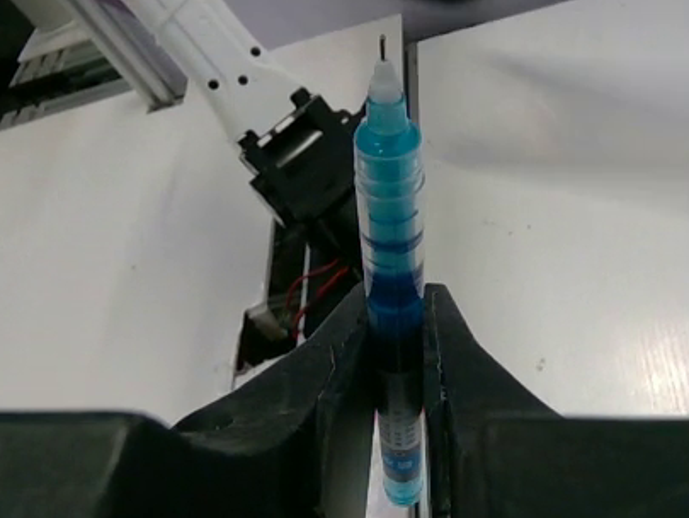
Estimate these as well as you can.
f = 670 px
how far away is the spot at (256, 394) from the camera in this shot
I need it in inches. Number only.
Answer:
3.5
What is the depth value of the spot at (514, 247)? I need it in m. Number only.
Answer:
0.510
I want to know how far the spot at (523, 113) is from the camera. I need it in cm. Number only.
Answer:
58.3
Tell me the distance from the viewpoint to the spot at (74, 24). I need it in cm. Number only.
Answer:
103.1
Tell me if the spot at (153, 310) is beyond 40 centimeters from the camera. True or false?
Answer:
True
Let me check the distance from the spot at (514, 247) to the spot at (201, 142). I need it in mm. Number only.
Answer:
385
